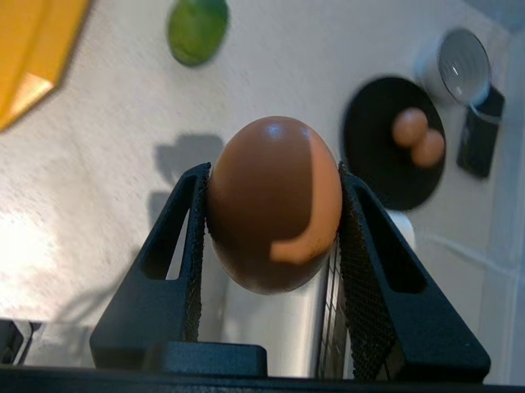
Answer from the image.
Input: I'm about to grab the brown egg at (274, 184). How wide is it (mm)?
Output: ~39 mm
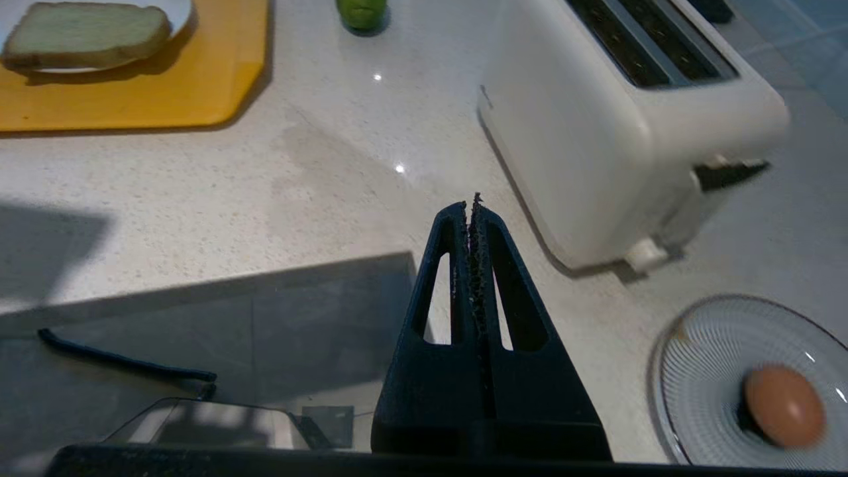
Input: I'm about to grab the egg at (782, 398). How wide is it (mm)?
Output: ~45 mm
